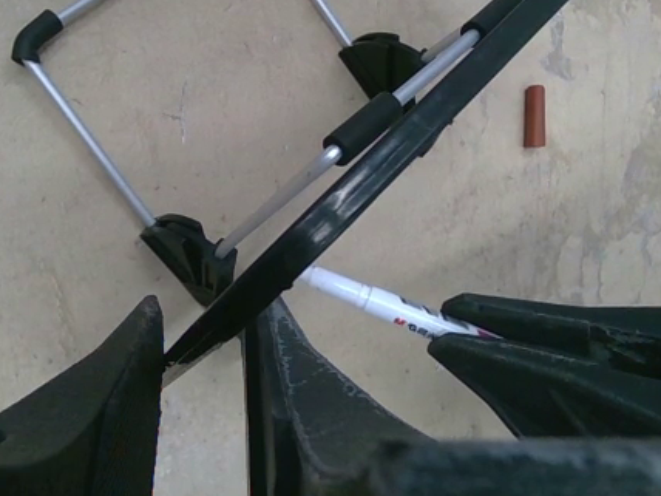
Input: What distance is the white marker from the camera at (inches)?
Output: About 8.8 inches
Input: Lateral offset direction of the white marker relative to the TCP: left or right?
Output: Right
